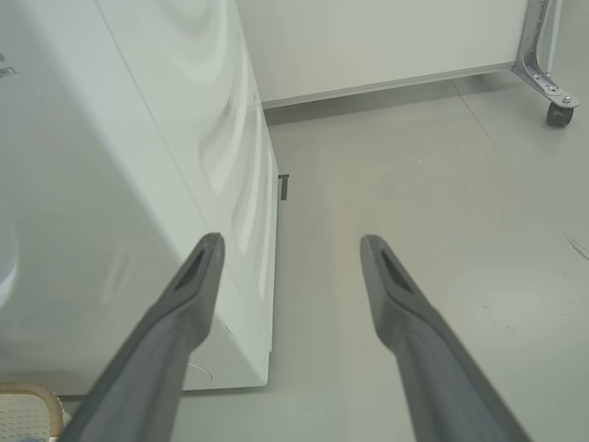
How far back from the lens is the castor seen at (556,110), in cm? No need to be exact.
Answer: 69 cm.
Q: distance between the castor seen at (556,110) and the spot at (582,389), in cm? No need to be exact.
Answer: 53 cm.
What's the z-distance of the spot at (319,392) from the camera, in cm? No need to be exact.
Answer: 43 cm.
